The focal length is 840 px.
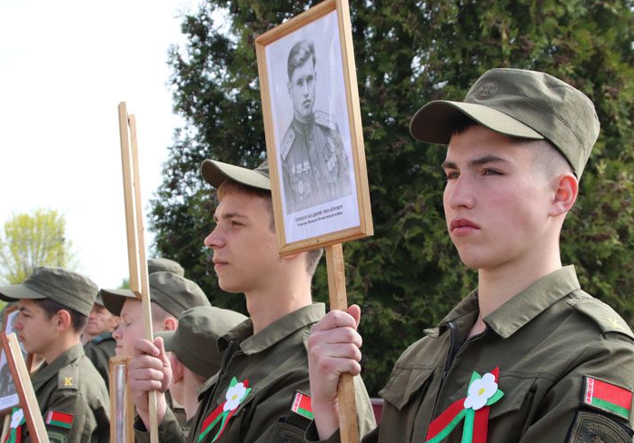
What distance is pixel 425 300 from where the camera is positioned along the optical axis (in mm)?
7470

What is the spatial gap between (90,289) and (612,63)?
5.17 meters

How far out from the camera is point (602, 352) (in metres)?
2.12

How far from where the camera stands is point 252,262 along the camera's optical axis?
141 inches

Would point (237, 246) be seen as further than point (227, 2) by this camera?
No

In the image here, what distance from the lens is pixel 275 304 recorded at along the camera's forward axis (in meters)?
3.62

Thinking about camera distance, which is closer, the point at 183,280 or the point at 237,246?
the point at 237,246

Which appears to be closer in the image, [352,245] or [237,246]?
[237,246]

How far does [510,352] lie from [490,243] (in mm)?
308

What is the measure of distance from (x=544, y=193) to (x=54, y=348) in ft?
14.7

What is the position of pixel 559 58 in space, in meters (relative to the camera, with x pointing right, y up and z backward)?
(2.22, 1.49, -7.74)

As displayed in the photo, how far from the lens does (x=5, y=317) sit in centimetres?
603

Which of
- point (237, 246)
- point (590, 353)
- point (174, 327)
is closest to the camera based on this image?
point (590, 353)

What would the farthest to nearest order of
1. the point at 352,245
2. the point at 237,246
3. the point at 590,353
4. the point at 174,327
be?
the point at 352,245 > the point at 174,327 > the point at 237,246 > the point at 590,353

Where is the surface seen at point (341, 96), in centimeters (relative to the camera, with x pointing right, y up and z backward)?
(8, 39, -264)

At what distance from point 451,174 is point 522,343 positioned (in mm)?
578

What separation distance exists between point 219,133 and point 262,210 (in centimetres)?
518

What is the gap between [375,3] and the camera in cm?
822

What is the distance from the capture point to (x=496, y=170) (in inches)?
95.5

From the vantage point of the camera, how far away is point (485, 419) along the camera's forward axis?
7.28ft

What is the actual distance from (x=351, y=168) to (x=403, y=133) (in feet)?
17.4

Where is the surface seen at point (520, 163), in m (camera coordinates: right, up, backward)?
(0.58, 0.16, -2.41)

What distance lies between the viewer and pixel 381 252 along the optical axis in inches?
297
